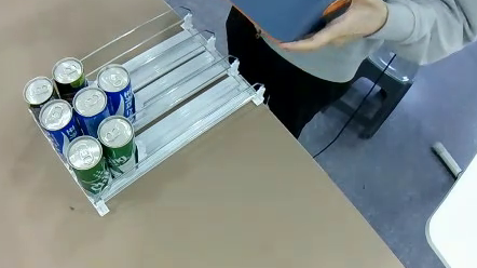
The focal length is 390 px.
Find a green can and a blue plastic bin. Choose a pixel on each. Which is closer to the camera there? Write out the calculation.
Green can: pixel (114, 131), depth ≈ 53.8 cm
Blue plastic bin: pixel (285, 12), depth ≈ 46.8 cm
Compare the depths: 46.8 < 53.8
Closer to the camera: blue plastic bin
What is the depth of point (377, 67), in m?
1.442
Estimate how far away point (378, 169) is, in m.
1.778
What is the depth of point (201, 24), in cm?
187.3
